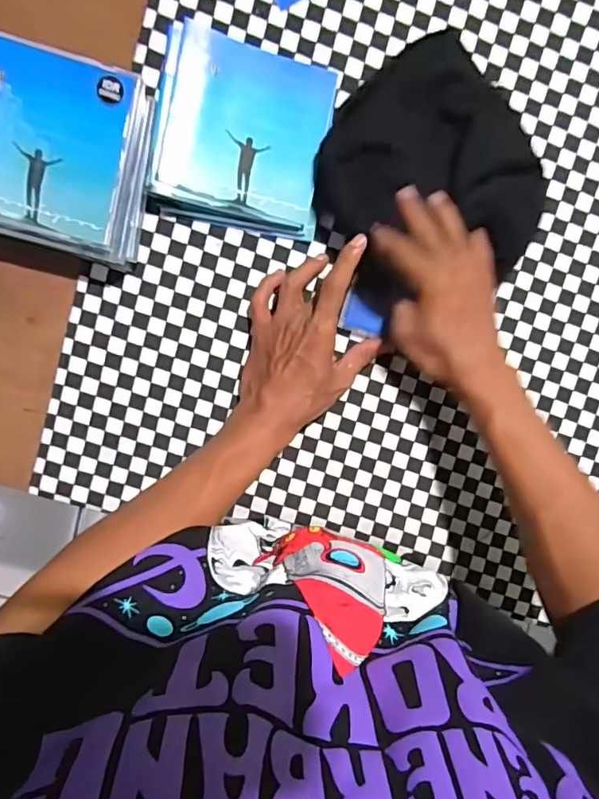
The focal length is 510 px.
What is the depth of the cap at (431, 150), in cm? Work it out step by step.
Edge pixels: (397, 54), (502, 281)
Real span ≈ 21.1 cm
Apparent span = √((502 − 397)² + (281 − 54)²) = 250 px
Distance = focal length × real span / apparent span = 510 × 21.1 / 250 = 43.0 cm
